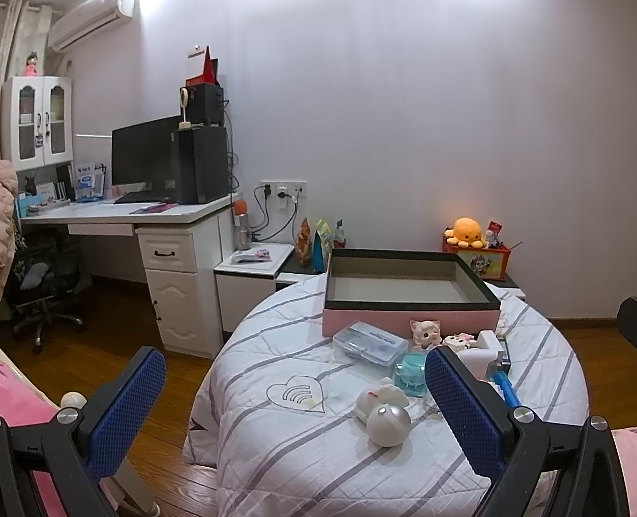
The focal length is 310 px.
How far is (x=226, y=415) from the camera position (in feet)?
1.056

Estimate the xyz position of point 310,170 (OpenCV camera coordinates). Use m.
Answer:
(-0.038, -0.453, 1.578)

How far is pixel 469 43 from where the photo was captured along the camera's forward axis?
1.205m

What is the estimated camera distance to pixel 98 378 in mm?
1174

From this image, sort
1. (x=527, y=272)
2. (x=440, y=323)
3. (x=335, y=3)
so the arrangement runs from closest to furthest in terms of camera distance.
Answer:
1. (x=440, y=323)
2. (x=335, y=3)
3. (x=527, y=272)

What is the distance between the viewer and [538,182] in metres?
1.379

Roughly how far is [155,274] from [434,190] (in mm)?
1423

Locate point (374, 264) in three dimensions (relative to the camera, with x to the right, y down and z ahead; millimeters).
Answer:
(118, 12, 657)

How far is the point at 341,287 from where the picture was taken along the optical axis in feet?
2.010

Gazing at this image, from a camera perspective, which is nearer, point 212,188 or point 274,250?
point 212,188

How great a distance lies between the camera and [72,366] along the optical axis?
1.201m

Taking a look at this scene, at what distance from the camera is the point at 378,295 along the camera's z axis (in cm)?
57.8

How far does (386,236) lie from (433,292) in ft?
3.488

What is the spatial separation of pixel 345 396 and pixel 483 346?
20.4 centimetres

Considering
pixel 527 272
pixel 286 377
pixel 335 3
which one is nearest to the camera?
pixel 286 377

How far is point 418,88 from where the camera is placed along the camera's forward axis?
4.424 ft

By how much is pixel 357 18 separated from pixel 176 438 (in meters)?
2.085

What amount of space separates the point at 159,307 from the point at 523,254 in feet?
6.446

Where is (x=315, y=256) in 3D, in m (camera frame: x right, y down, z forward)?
(-0.012, -0.008, 1.464)

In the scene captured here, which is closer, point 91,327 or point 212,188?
point 212,188

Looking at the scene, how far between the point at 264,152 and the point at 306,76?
470mm

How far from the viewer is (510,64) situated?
3.915 feet

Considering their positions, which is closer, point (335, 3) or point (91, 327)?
point (335, 3)
